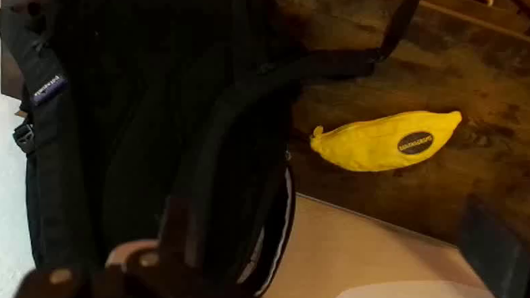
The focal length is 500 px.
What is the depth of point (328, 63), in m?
0.669
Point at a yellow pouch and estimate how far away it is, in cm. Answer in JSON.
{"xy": [380, 144], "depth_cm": 71.7}
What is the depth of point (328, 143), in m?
0.754
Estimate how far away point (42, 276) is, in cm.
10.6
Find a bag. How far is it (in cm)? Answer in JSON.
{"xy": [164, 63], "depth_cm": 67.8}
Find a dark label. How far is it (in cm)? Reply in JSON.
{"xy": [416, 141], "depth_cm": 70.3}
